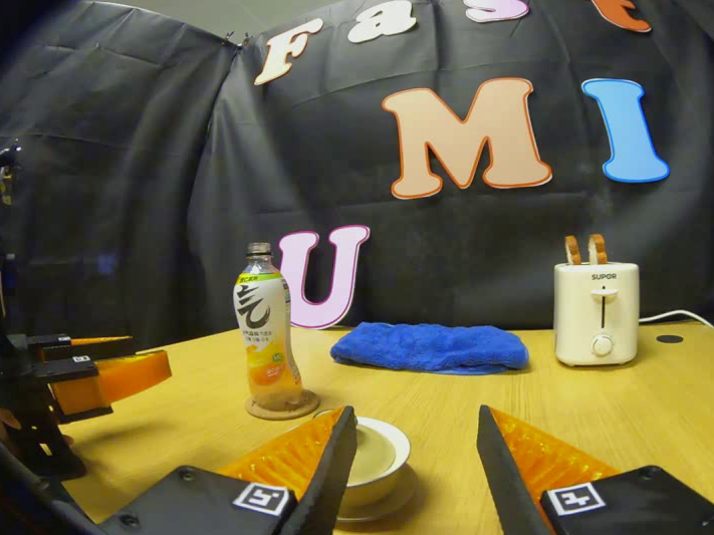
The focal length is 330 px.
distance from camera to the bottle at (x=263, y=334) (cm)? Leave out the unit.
32.4

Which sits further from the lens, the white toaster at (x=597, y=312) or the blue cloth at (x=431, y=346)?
blue cloth

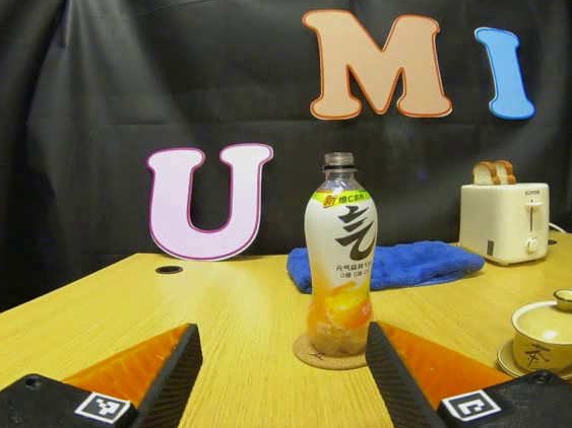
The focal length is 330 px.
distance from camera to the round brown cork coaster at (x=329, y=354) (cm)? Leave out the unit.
27.5

